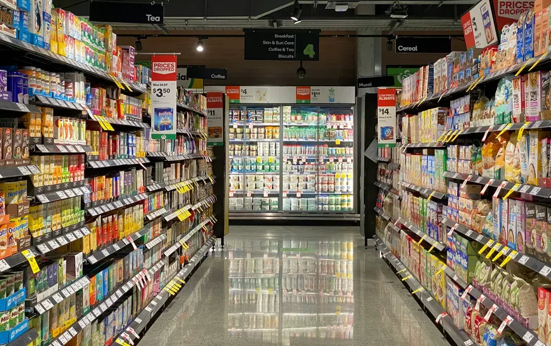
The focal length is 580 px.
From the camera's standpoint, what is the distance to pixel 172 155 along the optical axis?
6.70 meters

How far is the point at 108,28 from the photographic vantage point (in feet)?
15.0

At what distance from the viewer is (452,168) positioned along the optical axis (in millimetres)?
5113

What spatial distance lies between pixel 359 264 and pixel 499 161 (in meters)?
4.76

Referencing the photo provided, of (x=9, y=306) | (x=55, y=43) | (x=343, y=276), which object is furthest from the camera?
(x=343, y=276)

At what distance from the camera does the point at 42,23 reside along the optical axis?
3.31 metres

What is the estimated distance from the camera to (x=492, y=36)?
458 centimetres

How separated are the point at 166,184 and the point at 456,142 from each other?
3060mm

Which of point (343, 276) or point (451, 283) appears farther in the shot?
point (343, 276)

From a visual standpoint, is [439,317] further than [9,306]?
Yes

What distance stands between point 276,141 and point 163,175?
697 centimetres

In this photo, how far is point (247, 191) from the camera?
1321 cm

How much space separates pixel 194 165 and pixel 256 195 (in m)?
5.08

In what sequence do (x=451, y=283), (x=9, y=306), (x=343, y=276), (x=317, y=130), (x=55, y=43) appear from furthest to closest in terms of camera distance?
(x=317, y=130) → (x=343, y=276) → (x=451, y=283) → (x=55, y=43) → (x=9, y=306)

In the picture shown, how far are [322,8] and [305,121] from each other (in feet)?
9.24

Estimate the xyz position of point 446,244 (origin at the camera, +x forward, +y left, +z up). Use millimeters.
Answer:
(5343, -1590, -665)

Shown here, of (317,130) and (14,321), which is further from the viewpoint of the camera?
(317,130)

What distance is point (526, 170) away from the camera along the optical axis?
345 centimetres

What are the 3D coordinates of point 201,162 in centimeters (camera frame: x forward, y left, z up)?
(895, 115, 16)

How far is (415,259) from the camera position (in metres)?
6.59

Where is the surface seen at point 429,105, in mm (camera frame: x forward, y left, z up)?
(6950, -1867, 814)

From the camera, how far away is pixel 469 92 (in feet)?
15.6

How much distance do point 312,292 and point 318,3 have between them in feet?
19.0
